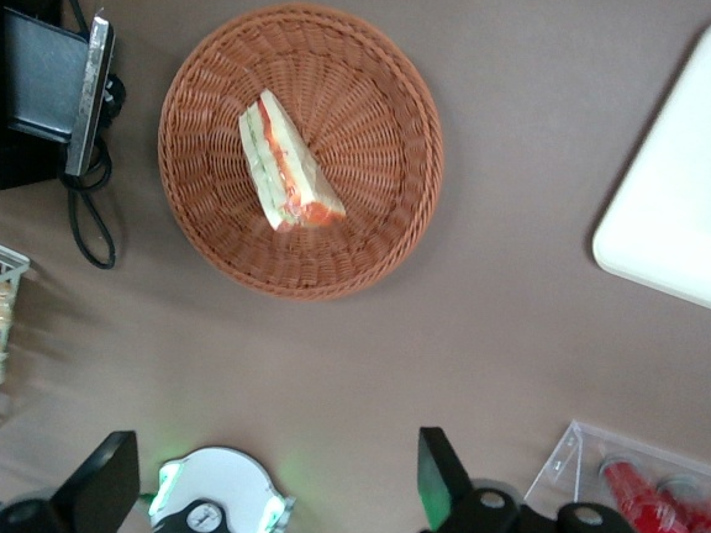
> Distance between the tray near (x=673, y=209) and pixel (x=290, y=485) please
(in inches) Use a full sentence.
The distance from the tray near (x=673, y=209) to pixel (x=290, y=485) is 23.9 in.
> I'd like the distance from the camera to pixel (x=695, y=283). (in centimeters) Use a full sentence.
In camera coordinates, pixel (x=695, y=283) has a depth of 54.1 cm.
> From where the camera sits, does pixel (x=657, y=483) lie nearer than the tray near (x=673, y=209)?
No
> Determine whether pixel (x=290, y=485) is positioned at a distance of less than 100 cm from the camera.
Yes
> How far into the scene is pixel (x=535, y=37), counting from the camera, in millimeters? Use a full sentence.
In camera coordinates, pixel (x=535, y=37) has a depth of 479 mm.
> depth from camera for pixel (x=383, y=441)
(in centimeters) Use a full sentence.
The estimated depth of pixel (x=383, y=441) from the camera is 65.4 cm.
